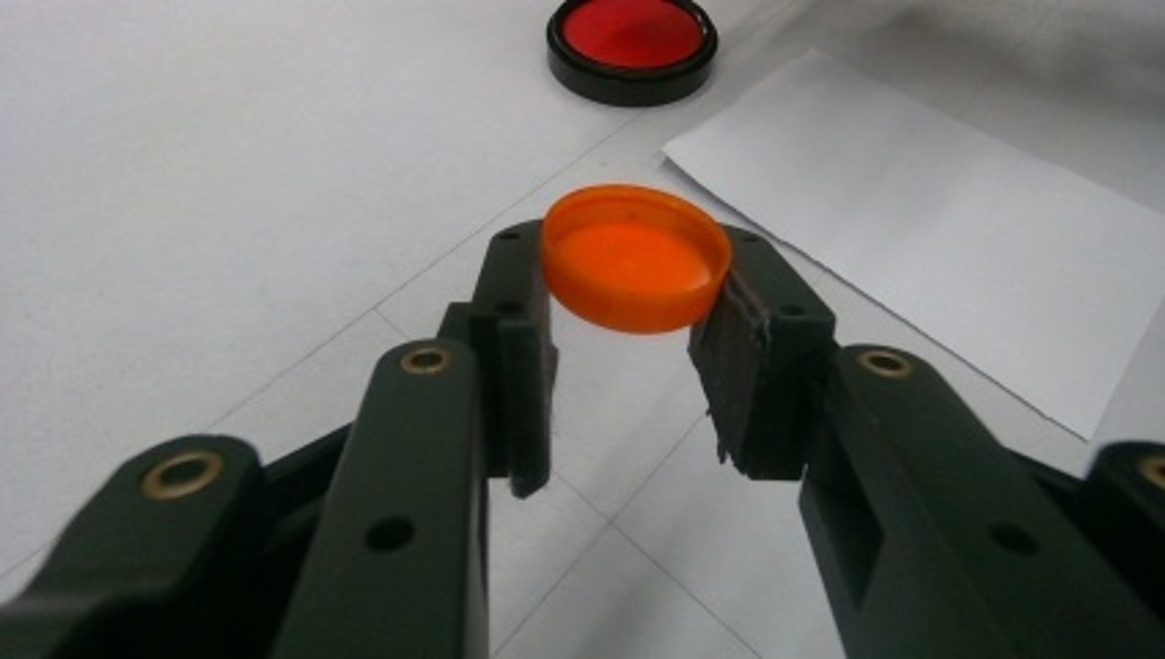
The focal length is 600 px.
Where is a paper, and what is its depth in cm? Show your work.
Position in the image: (985, 240)
Endpoints: (760, 88), (1138, 338)
Size in pixels = sqrt((1138 - 760)^2 + (338 - 88)^2) = 453 px
Real size: about 15.0 cm
Distance = focal length * real size / size in pixels = 600 * 15.0 / 453 = 19.9 cm
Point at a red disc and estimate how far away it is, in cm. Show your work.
Position in the image: (627, 34)
Endpoints: (564, 34), (702, 34)
Size in pixels = 702 - 564 = 138 px
Real size: about 5.5 cm
Distance = focal length * real size / size in pixels = 600 * 5.5 / 138 = 23.9 cm
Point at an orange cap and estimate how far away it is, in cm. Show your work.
Position in the image: (636, 251)
Endpoints: (542, 258), (729, 258)
Size in pixels = 729 - 542 = 187 px
Real size: about 3.2 cm
Distance = focal length * real size / size in pixels = 600 * 3.2 / 187 = 10.3 cm
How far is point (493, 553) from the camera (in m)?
0.138
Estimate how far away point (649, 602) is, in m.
0.133
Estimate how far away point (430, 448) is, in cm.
6.3
